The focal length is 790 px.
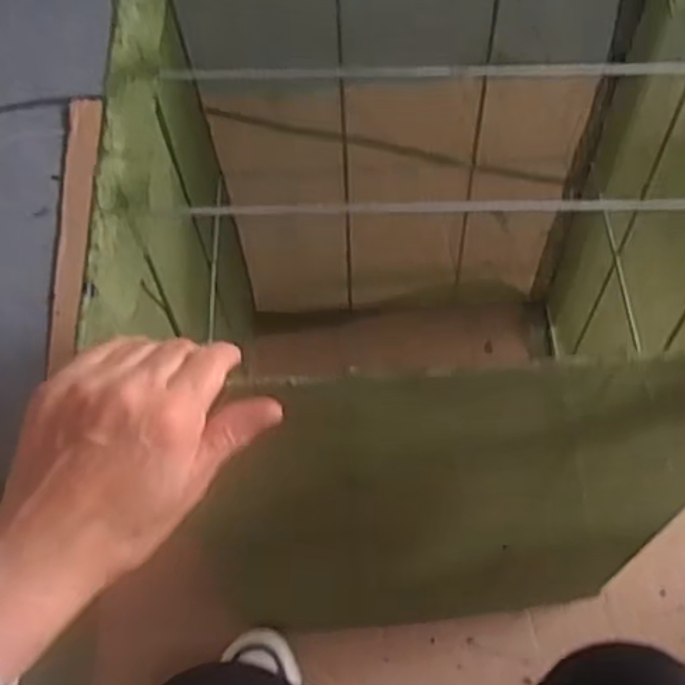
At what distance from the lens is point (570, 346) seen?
3.222 ft

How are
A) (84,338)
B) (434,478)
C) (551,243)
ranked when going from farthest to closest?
(551,243) > (434,478) > (84,338)

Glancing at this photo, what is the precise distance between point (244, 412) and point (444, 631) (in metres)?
0.59

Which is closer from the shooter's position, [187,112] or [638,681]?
[638,681]

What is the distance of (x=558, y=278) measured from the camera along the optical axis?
0.98 meters

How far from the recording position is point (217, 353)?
39.3cm

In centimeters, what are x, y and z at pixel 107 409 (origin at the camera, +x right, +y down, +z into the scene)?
(-9.9, 2.9, 35.1)

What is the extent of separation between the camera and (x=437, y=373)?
0.39m

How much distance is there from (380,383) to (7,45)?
1.29 m

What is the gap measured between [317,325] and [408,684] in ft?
1.60

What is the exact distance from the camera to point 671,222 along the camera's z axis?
0.62 metres

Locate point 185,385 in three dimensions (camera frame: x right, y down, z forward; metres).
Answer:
(-0.070, 0.020, 0.368)

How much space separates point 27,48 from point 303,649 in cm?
111.8

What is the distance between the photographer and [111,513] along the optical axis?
34.0 cm

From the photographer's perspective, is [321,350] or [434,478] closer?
[434,478]

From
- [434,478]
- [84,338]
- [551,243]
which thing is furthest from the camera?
[551,243]

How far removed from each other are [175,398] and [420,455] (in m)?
0.19

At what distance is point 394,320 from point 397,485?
0.58 m

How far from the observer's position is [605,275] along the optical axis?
80.1 cm

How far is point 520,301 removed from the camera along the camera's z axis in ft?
3.48

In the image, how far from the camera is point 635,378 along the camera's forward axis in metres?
0.39

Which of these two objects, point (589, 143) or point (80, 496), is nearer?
point (80, 496)

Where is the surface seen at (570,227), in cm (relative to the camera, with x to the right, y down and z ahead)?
(27.0, -13.5, 90.9)
